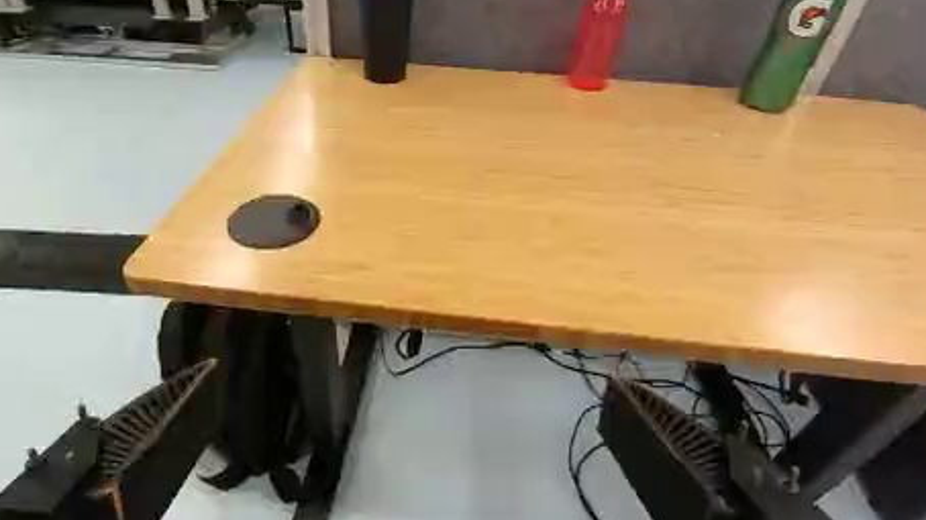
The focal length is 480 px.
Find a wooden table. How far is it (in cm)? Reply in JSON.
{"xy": [555, 198], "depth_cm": 54.9}
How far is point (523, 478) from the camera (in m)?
0.970
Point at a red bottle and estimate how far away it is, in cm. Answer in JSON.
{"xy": [602, 27], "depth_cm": 72.0}
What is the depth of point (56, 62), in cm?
272.4
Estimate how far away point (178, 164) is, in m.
1.872
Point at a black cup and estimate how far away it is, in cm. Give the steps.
Position in the image: (386, 17)
Endpoints: (359, 19), (410, 19)
Size in the image = 410 - 359 = 51 px
Real size ≈ 7.5 cm
Distance = focal length · real size / size in the image = 480 · 7.5 / 51 = 70.6 cm
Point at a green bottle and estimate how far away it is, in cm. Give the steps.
Position in the image: (796, 39)
Endpoints: (775, 17), (822, 41)
Size in the image = √((822 - 775)² + (41 - 17)²) = 53 px
Real size ≈ 7.2 cm
Distance = focal length · real size / size in the image = 480 · 7.2 / 53 = 65.2 cm
